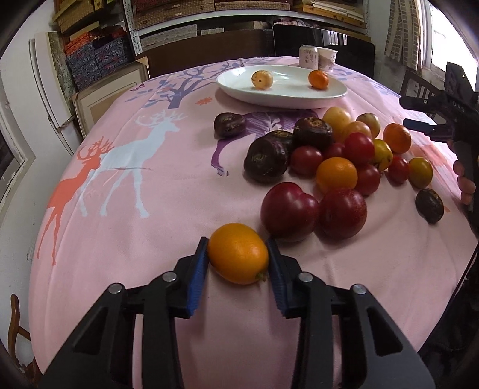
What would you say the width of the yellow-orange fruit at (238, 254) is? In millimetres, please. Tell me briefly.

About 36 mm across.

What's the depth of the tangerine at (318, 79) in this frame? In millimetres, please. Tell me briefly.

Roughly 292 mm.

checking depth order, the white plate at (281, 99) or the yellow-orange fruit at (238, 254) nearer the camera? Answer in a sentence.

Pretty sure it's the yellow-orange fruit.

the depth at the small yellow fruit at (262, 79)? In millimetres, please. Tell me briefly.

Estimated at 281 mm.

